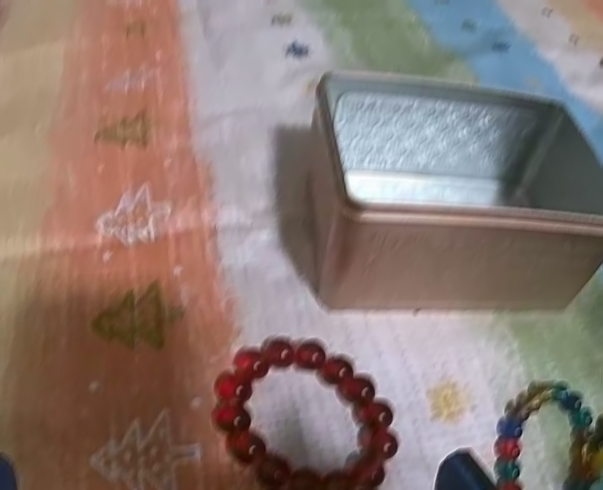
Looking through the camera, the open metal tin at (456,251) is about 9 in away.
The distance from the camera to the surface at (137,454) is 7 in.
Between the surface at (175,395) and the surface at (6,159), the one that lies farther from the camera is the surface at (6,159).
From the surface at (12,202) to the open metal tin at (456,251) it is 10 in.
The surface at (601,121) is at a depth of 15 in.
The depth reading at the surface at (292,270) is 10 in.
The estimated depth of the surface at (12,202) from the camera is 11 in.
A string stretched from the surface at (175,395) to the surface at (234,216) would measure 4 in.
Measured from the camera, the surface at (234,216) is 11 in away.
